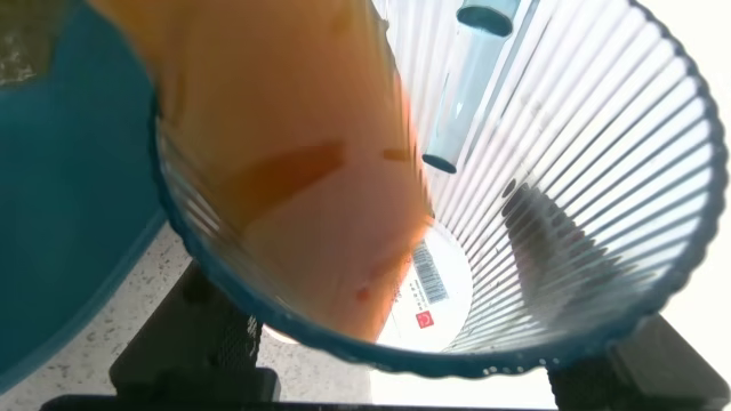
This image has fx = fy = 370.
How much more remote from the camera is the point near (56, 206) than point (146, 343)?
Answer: 5.2 cm
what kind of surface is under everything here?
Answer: A light speckled surface shows at the lower left, with a plain white area on the right.
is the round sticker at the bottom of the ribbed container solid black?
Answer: No, it's white with a barcode and a red mark.
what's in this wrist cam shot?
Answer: A clear ribbed cup-like container seen from above between dark gripper fingers, with a blurry orange object and a pale blue tube-like piece at its opening, and a teal object off to the left.
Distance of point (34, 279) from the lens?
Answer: 11.0 cm
